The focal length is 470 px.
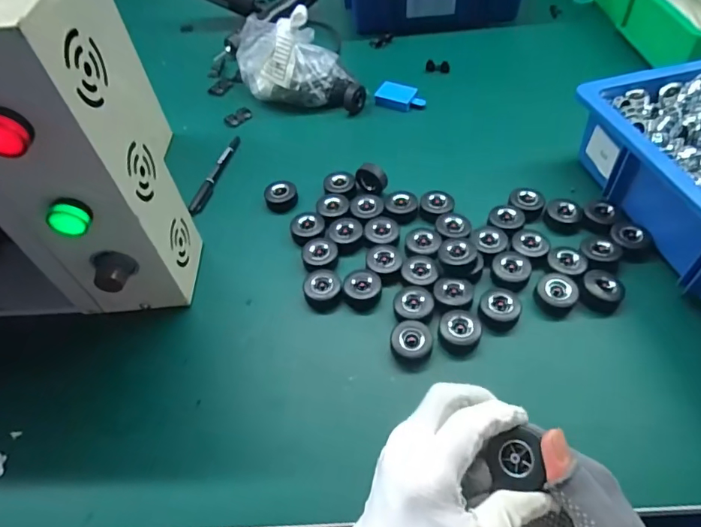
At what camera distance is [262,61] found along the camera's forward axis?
0.638 m

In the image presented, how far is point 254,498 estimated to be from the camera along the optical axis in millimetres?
364

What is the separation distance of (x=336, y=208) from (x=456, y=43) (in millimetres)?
398

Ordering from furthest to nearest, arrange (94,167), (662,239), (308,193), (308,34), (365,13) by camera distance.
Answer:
(365,13), (308,34), (308,193), (662,239), (94,167)

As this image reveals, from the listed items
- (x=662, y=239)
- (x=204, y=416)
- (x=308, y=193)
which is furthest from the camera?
(x=308, y=193)

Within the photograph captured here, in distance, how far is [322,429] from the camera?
39.3 cm

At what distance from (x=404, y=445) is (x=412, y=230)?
0.829 ft

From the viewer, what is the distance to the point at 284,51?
0.615 meters

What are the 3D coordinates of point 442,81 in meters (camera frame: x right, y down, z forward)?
(0.133, -0.264, 0.674)

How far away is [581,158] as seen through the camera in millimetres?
538

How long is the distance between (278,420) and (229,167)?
1.085ft

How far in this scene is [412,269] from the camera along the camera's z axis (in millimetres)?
461

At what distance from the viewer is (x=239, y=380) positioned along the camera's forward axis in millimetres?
419

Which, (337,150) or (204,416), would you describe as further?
(337,150)

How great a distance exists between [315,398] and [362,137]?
358 mm

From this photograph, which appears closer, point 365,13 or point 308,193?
point 308,193

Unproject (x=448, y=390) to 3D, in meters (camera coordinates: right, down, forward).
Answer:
(0.064, 0.083, 0.306)

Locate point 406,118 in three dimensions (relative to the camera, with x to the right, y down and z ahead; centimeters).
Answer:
(7.6, -19.7, 63.5)

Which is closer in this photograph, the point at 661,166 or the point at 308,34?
the point at 661,166

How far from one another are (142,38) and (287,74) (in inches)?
12.28

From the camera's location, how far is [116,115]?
35.2cm

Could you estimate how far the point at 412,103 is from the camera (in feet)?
2.089

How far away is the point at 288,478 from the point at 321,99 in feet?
1.579
